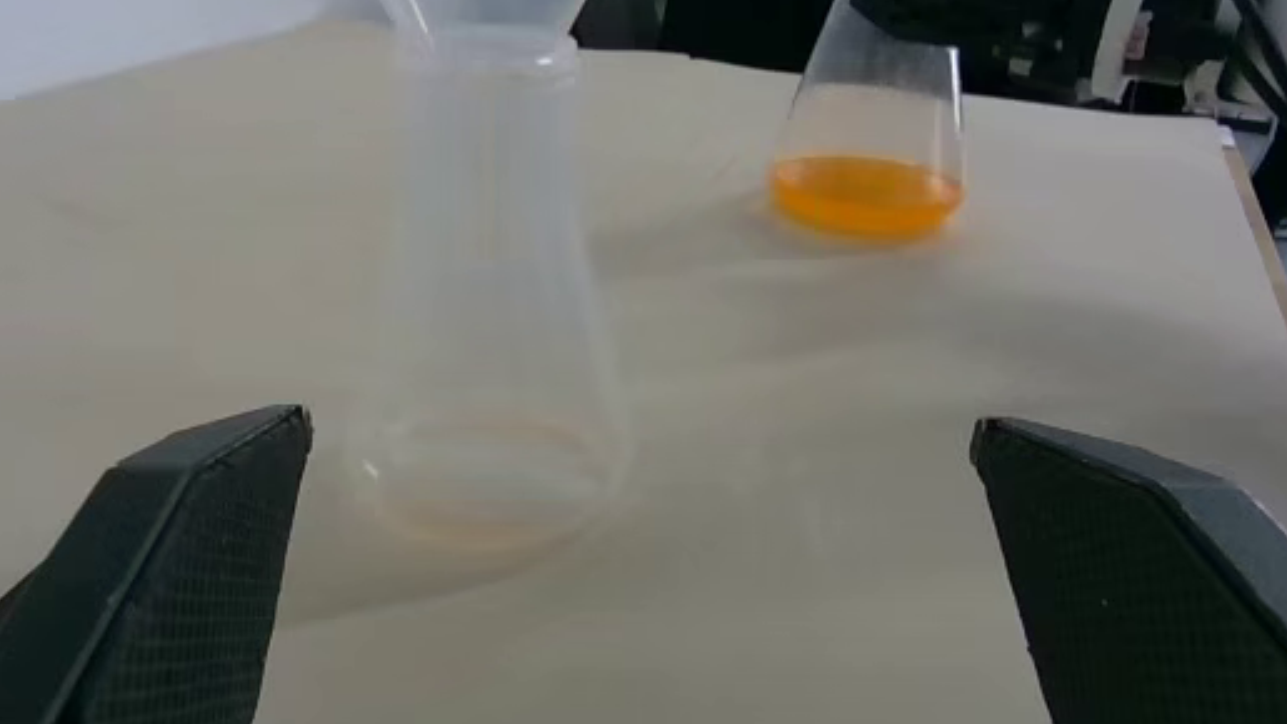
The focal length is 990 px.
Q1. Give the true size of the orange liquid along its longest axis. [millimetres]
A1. about 82mm

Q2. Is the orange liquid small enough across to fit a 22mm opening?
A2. no

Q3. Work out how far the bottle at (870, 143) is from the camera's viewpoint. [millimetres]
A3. about 417mm

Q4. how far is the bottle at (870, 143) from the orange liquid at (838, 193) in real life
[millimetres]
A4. about 26mm

